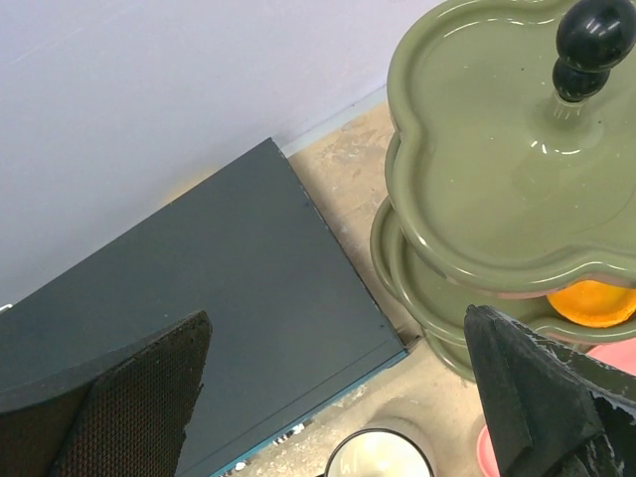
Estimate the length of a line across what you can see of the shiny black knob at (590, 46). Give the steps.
Physical size: about 2.8 cm
Endpoints: (560, 22), (615, 65)
Apparent size = sqrt((615 - 560)^2 + (65 - 22)^2) = 70 px
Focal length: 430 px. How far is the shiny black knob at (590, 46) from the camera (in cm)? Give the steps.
Depth = focal length * physical size / apparent size = 430 * 2.8 / 70 = 17.2 cm
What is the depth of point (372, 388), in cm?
44.3
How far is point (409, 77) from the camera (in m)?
0.248
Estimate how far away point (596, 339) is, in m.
0.286
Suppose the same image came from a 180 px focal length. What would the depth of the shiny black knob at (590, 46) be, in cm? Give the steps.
Depth = focal length * physical size / apparent size = 180 * 2.8 / 70 = 7.2 cm
